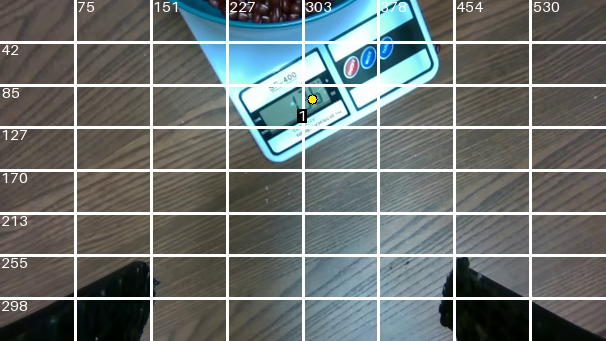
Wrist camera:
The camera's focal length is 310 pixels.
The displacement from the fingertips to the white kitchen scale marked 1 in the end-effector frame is 1 centimeter to the right, 2 centimeters up and 16 centimeters forward.
